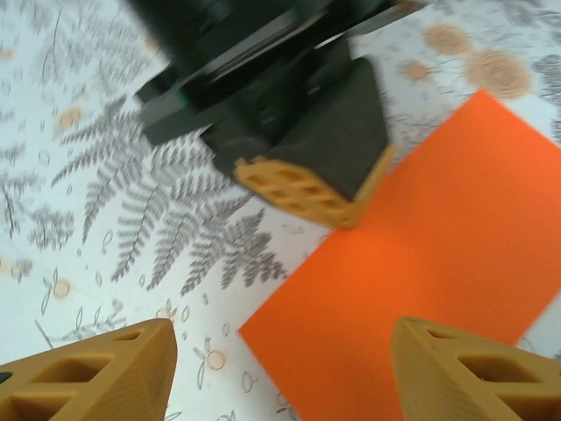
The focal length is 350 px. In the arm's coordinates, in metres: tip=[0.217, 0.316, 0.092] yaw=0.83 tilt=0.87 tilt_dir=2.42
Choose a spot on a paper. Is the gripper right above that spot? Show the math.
Paper: pixel (422, 262)
Going straight down, the gripper lands at: (286, 345)
Offset right in the image: about 0.066 m
Offset up in the image: about 0.037 m
Image right, in the arm's axes = (cos(yaw), sin(yaw)) = (cos(0.83), sin(0.83)) = (0.675, 0.738)
Image up, in the arm's axes = (-sin(yaw), cos(yaw)) = (-0.738, 0.675)
Move = offset right * image right + offset up * image up = 0.066 * (0.675, 0.738) + 0.037 * (-0.738, 0.675) = (0.017, 0.074) m
Target = tip + move = (0.217, 0.316) + (0.017, 0.074) = (0.234, 0.390) m
Length of the move = sqrt(0.017^2 + 0.074^2) = 0.076 m
Lined up (within 0.02 m)? 0.076 >= 0.02, so no
